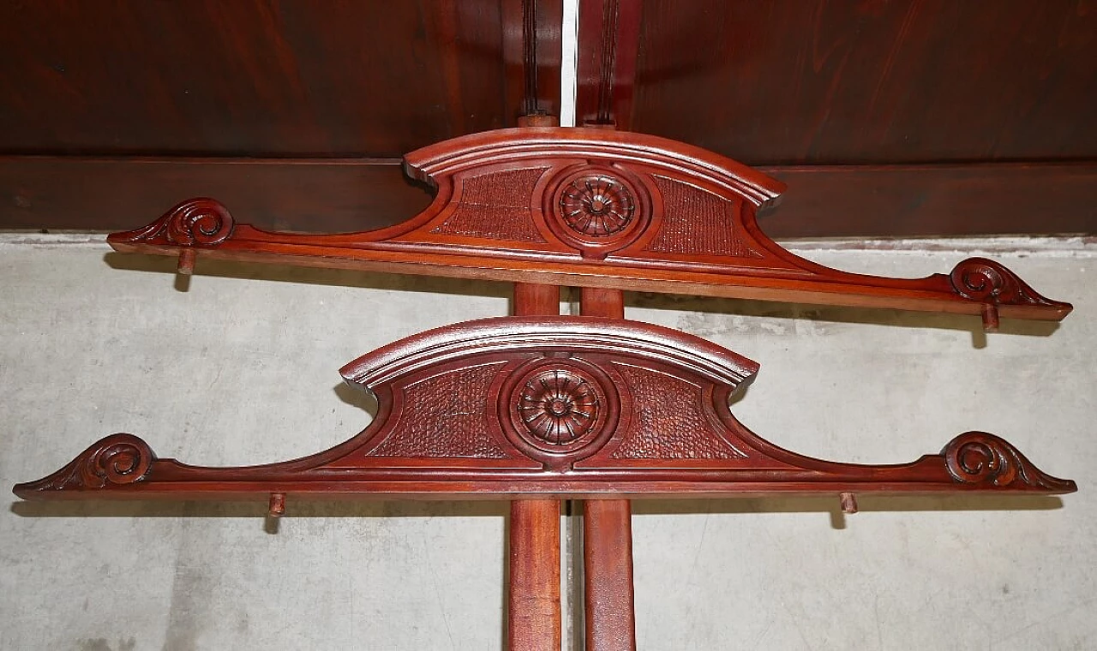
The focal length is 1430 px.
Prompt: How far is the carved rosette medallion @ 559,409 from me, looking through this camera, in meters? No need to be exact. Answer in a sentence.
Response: The estimated depth of the carved rosette medallion @ 559,409 from the camera is 1.9 metres.

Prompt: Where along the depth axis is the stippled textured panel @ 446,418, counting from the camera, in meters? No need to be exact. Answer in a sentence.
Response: The estimated depth of the stippled textured panel @ 446,418 from the camera is 1.9 metres.

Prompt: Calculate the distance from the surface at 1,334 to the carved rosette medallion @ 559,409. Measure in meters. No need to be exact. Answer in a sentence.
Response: Measured point to point, the surface at 1,334 and the carved rosette medallion @ 559,409 are 1.0 metres apart.

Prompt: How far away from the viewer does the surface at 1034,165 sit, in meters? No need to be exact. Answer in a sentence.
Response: From the lens, the surface at 1034,165 is about 2.3 metres away.

